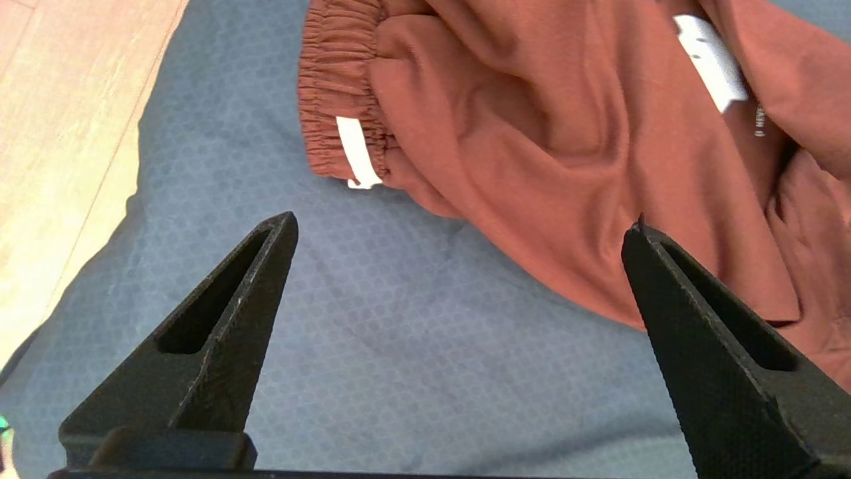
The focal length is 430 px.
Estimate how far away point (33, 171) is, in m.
0.736
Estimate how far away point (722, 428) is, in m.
0.078
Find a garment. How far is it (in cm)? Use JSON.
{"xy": [560, 115], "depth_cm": 20.5}
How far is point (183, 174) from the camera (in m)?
0.229
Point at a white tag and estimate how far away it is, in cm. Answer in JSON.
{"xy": [350, 128], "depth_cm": 20.1}
